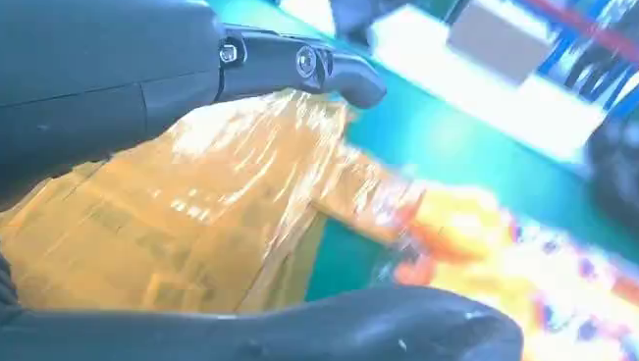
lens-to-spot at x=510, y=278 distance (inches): 13.6
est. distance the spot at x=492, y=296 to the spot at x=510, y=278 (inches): 1.4
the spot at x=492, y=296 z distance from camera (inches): 12.6
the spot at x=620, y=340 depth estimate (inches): 13.5
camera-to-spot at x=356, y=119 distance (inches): 22.7
